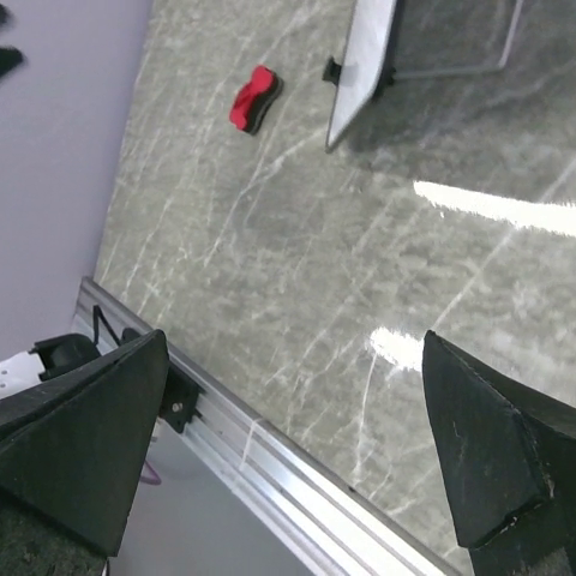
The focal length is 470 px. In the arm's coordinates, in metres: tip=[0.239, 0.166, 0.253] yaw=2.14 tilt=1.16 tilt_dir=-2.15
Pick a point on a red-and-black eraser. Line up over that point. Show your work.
Red-and-black eraser: pixel (253, 101)
Where the gripper would land: (545, 341)
Error right in the picture ≈ -0.280 m
Error up in the picture ≈ 0.262 m
Picture right, in the arm's axes = (cos(yaw), sin(yaw)) = (cos(2.14), sin(2.14)) = (-0.539, 0.842)
Picture up, in the arm's axes = (-sin(yaw), cos(yaw)) = (-0.842, -0.539)
Move = error right · picture right + error up · picture up = -0.280 · (-0.539, 0.842) + 0.262 · (-0.842, -0.539) = (-0.070, -0.377) m
New position = tip + move = (0.239, 0.166) + (-0.070, -0.377) = (0.169, -0.211) m
Length of the move = √((-0.070)² + (-0.377)²) = 0.383 m
Lined up to begin with (within 0.02 m)? 0.383 ≥ 0.02, so no
